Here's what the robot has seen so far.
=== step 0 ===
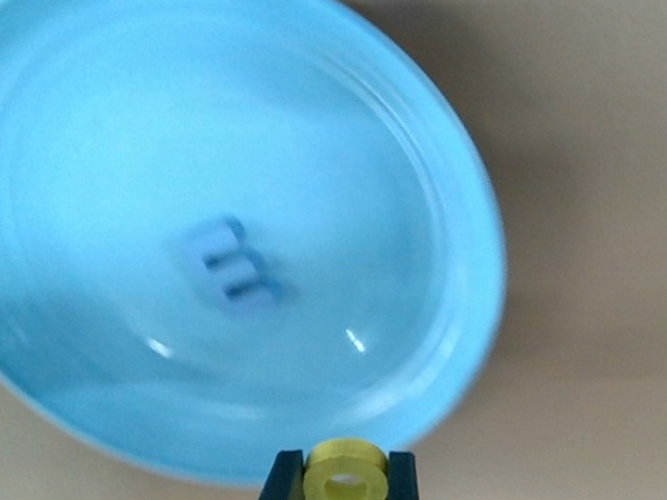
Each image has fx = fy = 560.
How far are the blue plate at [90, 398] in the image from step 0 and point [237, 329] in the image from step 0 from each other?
Roughly 69 millimeters in a straight line.
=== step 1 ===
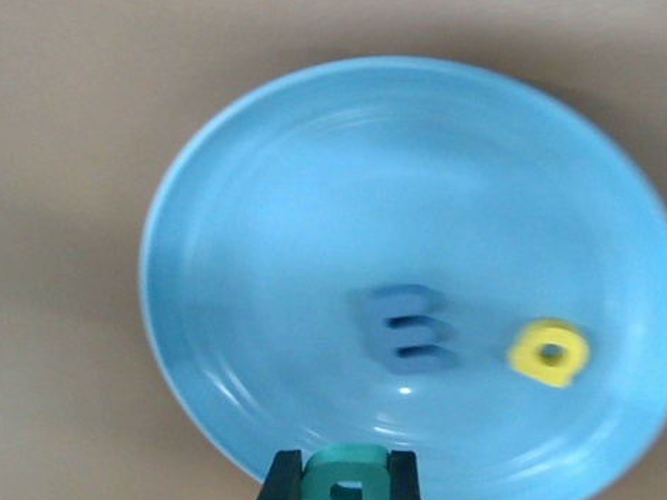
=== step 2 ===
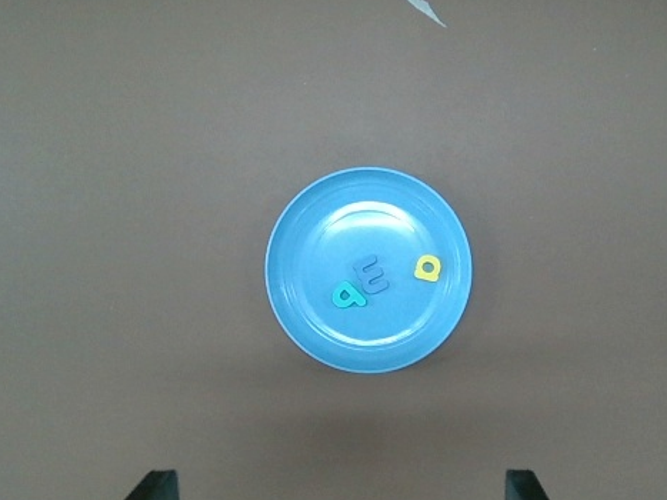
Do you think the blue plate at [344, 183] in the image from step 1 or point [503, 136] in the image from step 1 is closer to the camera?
Point [503, 136] in the image from step 1 is closest.
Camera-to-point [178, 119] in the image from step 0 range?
Roughly 187 millimeters from the viewpoint.
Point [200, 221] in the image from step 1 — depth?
210 millimeters, roughly.
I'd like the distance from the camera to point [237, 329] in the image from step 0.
It's 222 millimeters away.
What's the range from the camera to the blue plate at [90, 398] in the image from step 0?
Maybe 233 millimeters.
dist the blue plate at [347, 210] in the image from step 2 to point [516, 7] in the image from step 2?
Somewhere around 258 millimeters.
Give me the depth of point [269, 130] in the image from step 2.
It's 560 millimeters away.
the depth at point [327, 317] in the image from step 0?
I'd estimate 214 millimeters.
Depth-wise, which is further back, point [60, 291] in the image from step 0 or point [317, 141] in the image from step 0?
Point [60, 291] in the image from step 0 is more distant.
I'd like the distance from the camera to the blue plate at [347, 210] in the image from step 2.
That's 548 millimeters.
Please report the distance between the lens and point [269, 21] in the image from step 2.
It's about 558 millimeters away.
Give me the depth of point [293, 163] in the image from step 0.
189 millimeters, roughly.
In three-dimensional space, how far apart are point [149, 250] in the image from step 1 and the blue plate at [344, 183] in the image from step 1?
Best guess: 76 millimeters.
